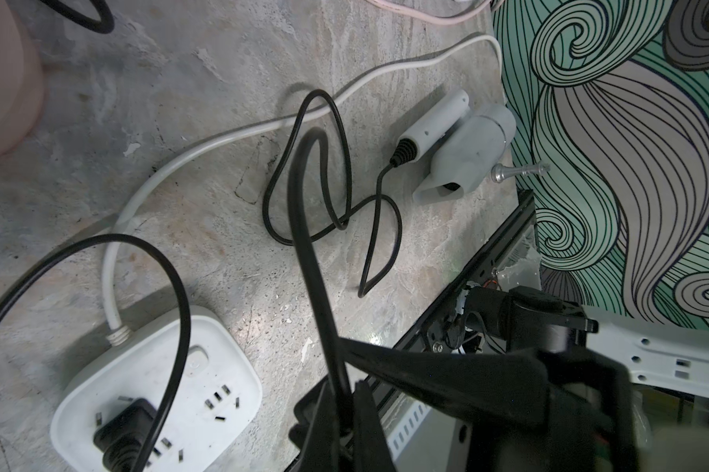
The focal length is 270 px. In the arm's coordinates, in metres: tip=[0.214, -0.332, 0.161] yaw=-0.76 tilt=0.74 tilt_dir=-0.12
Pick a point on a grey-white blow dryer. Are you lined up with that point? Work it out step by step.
Grey-white blow dryer: pixel (463, 139)
Spot straight below the gripper: (236, 299)
Error right in the image ≈ 0.246 m
Error up in the image ≈ 0.151 m
Image right, in the arm's axes = (cos(yaw), sin(yaw)) = (cos(-0.76), sin(-0.76)) = (0.725, -0.689)
Image up, in the arm's axes = (-sin(yaw), cos(yaw)) = (0.689, 0.725)
Move = error right * image right + error up * image up = 0.246 * (0.725, -0.689) + 0.151 * (0.689, 0.725) = (0.282, -0.060) m
Target = tip + move = (0.214, -0.332) + (0.282, -0.060) = (0.496, -0.392) m
Distance to move = sqrt(0.282^2 + (-0.060)^2) = 0.288 m
Lined up (within 0.02 m)? 0.288 >= 0.02, so no
